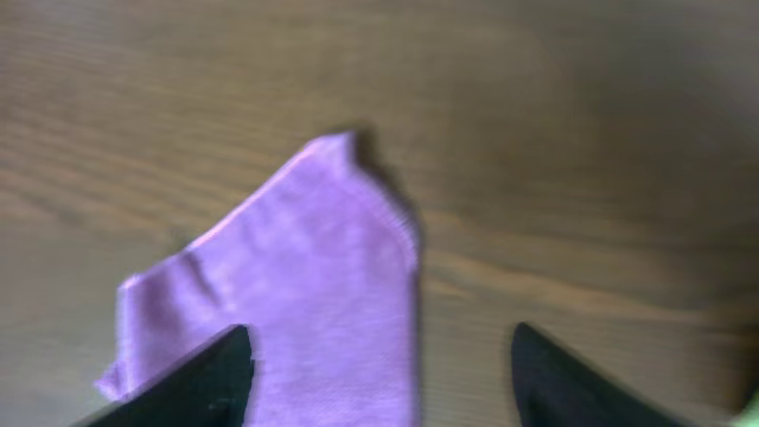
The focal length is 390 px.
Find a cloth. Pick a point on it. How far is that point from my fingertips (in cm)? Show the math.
Where the fingertips would meet: pixel (375, 353), depth ≈ 9.5 cm
Cloth: pixel (299, 271), depth ≈ 25.4 cm
Ahead = object depth − fingertip depth = 25.4 − 9.5 = 15.9 cm
Right of the fingertips ≈ -5.0 cm
Down from the fingertips ≈ 0.4 cm
Straight-line distance = √(ahead² + right² + down²) = √(15.9² + (-5.0)² + 0.4²) = 16.7 cm
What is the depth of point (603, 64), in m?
0.265
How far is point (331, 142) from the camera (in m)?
0.265
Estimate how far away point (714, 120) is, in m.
0.255
